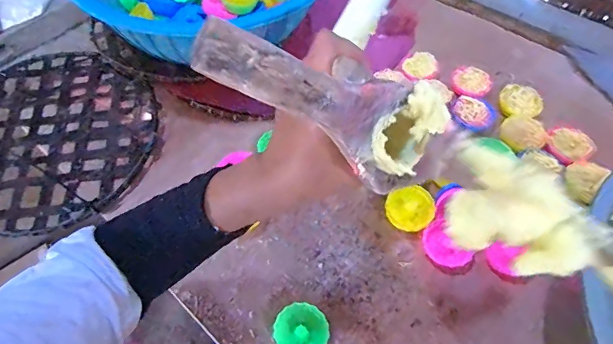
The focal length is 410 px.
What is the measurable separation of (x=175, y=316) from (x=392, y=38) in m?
0.59

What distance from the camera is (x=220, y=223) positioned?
1.073 ft

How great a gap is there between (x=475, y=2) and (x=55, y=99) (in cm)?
84.2

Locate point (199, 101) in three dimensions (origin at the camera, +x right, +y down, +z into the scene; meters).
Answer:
(-0.176, -0.117, 0.665)

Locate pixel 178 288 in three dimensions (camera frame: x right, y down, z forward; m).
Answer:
(-0.162, 0.147, 0.520)

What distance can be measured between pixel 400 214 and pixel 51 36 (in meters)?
0.92

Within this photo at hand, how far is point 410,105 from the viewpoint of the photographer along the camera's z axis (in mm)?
257

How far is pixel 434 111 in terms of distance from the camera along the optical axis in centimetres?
25.8

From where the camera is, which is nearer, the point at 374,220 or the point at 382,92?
the point at 382,92

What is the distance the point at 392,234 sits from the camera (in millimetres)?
572

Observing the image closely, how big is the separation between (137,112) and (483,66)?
62.4 cm

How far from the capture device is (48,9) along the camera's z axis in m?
0.92

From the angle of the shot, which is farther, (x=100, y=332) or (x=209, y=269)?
(x=209, y=269)

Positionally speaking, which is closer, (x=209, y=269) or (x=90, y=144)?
(x=209, y=269)

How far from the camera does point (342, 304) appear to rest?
20.60 inches

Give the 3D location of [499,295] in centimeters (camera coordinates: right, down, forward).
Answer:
(23.9, 15.3, 54.7)

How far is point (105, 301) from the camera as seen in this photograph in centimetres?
31.5

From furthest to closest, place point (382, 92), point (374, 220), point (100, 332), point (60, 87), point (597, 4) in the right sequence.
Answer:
point (597, 4) > point (60, 87) > point (374, 220) > point (100, 332) > point (382, 92)

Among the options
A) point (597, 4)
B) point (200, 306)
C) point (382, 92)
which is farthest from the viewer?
point (597, 4)

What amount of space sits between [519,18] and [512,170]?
2.540 ft

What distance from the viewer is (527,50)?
75.1cm

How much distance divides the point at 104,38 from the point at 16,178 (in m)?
0.30

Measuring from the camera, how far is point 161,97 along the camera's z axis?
66.2 centimetres
